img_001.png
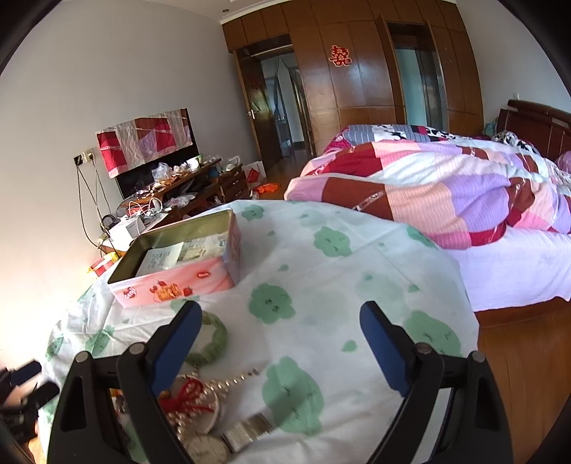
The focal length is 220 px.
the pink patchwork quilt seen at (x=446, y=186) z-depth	41.6 cm
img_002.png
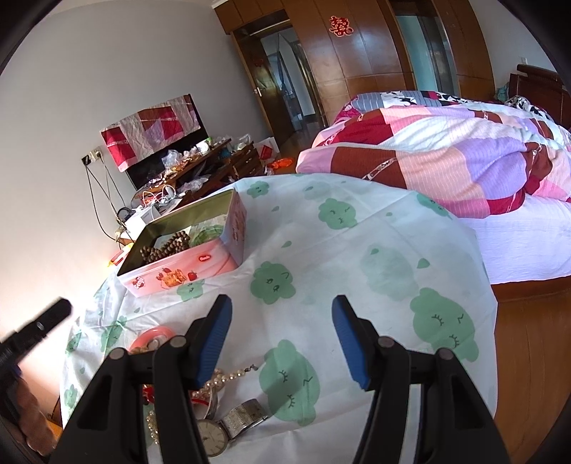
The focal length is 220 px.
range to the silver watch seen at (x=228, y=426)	11.2 cm
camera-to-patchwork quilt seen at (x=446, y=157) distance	35.9 cm
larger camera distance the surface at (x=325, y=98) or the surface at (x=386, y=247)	the surface at (x=325, y=98)
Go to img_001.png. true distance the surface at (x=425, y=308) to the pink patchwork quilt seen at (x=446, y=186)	43.4 cm
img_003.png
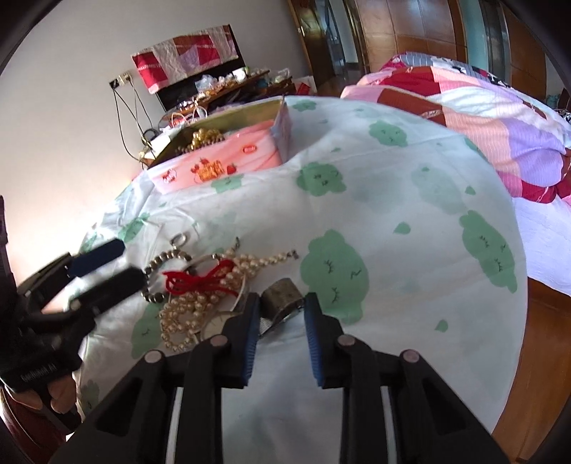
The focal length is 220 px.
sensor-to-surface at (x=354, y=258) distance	14.4 cm
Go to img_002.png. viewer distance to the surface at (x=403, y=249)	18.6 cm
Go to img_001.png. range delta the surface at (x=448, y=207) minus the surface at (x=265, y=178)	-257.5 cm
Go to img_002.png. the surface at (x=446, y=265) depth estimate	15.2 cm
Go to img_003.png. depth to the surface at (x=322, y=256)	15.5 cm
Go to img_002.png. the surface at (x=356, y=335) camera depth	7.8 cm
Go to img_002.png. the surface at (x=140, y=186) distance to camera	136.2 cm
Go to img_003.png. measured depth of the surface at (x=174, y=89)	115.2 cm
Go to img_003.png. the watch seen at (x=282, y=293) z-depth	11.3 cm
